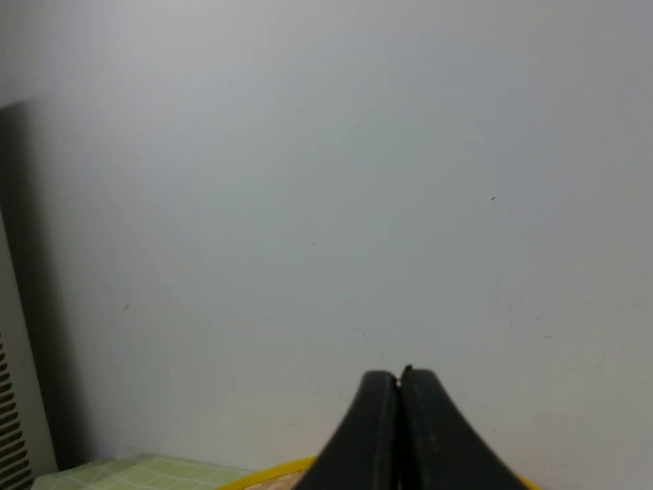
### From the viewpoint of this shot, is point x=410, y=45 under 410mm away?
no

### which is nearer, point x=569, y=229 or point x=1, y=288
Point x=569, y=229 is nearer the lens.

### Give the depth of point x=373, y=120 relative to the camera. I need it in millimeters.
732mm or so.

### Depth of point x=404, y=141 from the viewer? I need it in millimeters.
Point x=404, y=141 sits about 716mm away.

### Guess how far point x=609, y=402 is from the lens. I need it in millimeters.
I'd estimate 650mm.

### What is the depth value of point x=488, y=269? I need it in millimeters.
Roughly 694mm from the viewpoint.

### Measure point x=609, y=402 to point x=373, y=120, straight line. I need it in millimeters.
415mm or so.

